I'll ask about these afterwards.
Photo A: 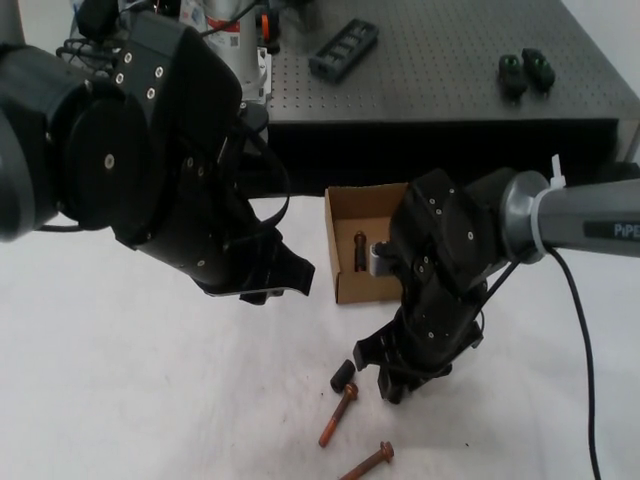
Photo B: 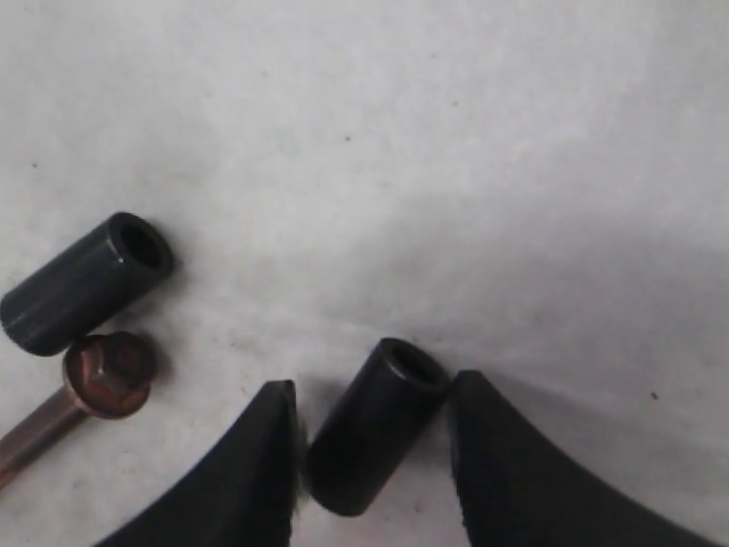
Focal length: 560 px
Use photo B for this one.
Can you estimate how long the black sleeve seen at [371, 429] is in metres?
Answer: 0.037
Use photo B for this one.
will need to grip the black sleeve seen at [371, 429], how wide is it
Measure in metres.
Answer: 0.017
